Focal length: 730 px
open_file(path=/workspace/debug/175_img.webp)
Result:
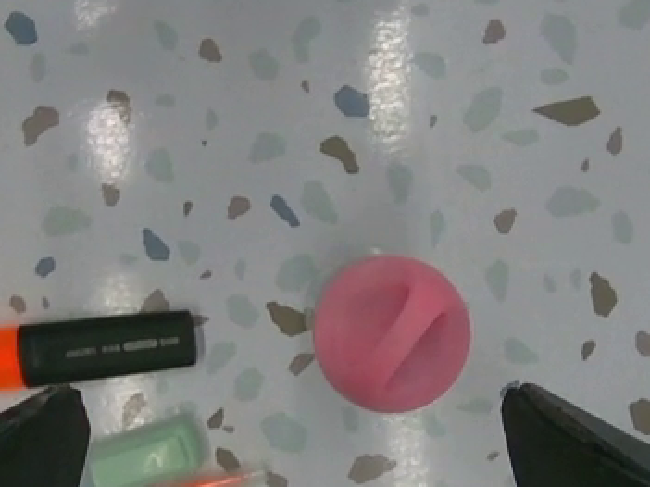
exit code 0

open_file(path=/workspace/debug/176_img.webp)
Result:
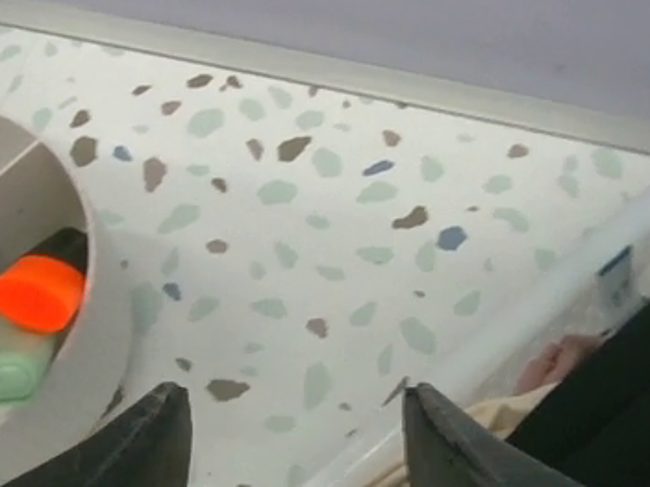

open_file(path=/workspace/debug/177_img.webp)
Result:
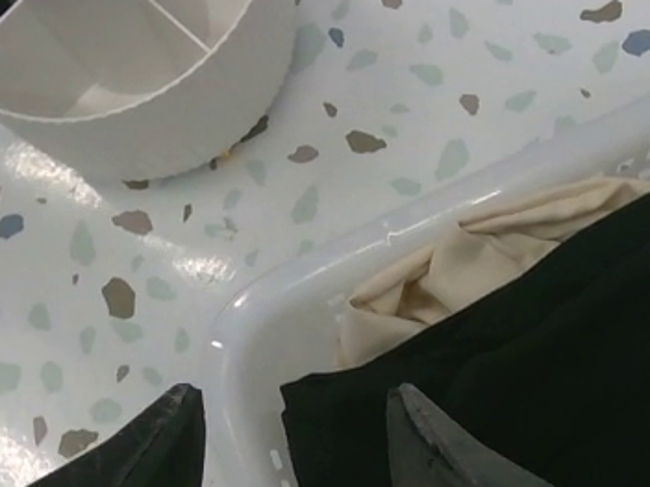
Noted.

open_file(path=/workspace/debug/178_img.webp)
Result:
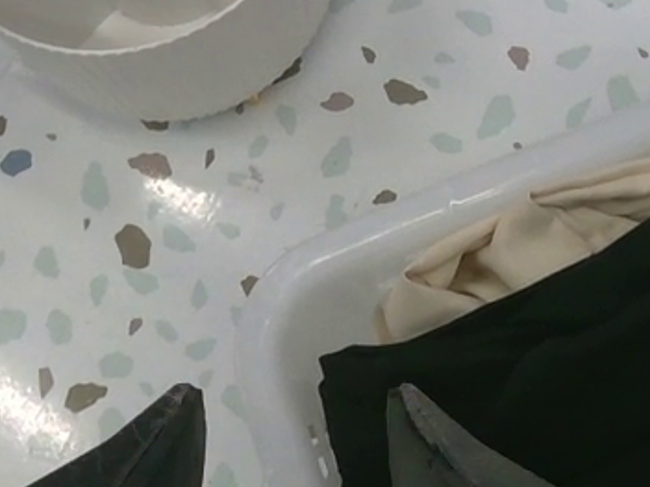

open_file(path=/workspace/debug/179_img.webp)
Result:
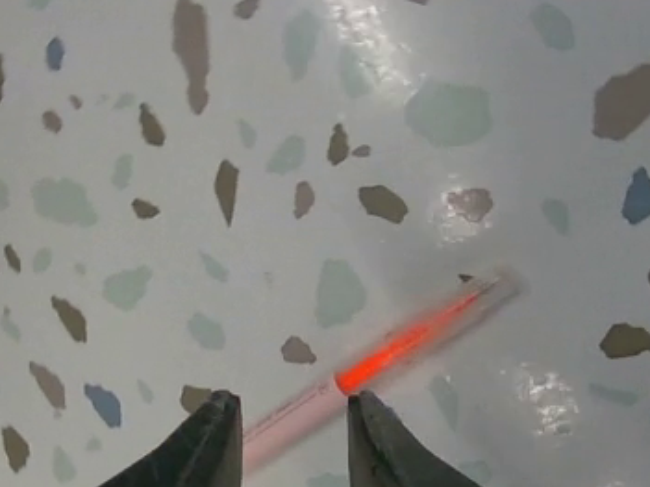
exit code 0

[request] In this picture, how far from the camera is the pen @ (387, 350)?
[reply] 19.7 centimeters
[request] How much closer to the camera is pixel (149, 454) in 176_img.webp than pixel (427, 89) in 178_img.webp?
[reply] 22.4 centimeters
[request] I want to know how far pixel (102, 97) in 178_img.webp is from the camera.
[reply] 28.4 centimeters
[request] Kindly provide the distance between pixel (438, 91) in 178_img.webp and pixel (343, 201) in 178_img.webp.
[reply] 6.4 centimeters
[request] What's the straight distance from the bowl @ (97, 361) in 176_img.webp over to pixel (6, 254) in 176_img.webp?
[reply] 5.9 centimeters
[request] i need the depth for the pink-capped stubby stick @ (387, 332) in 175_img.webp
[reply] 18.0 centimeters
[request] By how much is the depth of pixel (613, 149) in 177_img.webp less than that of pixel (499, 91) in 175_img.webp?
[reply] 8.4 centimeters
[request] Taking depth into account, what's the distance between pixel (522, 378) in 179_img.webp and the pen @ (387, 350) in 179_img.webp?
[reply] 3.6 centimeters
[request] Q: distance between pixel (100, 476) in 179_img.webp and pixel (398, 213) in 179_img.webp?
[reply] 15.3 centimeters
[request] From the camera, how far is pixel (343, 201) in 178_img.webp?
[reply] 32.4 centimeters
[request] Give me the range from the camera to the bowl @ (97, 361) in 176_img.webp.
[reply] 26.9 centimeters
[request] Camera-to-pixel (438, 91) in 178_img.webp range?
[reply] 33.0 centimeters
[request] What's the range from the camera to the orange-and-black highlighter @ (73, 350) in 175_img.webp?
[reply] 29.9 centimeters
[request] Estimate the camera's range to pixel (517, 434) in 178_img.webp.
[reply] 19.0 centimeters
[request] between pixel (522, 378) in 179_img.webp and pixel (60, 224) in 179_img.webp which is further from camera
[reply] pixel (60, 224) in 179_img.webp
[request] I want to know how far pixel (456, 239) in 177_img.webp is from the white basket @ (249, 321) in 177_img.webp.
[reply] 7.0 centimeters
